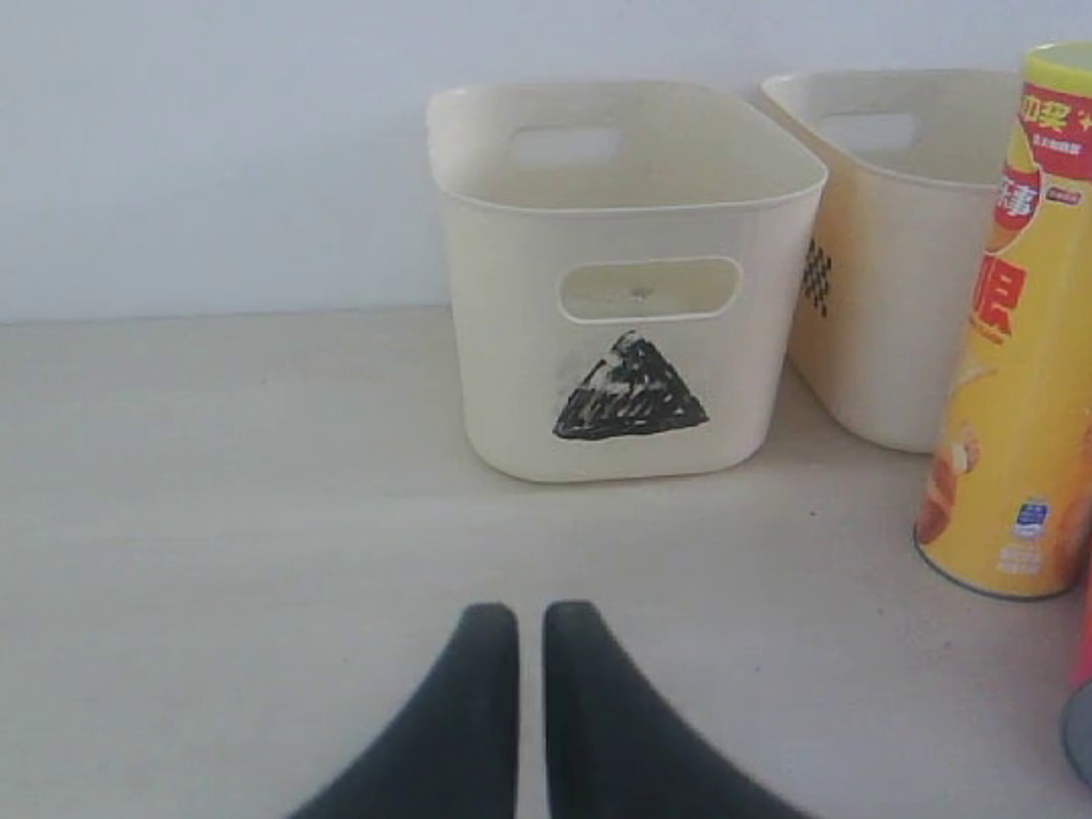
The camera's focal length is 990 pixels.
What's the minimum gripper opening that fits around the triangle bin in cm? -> 15 cm wide.
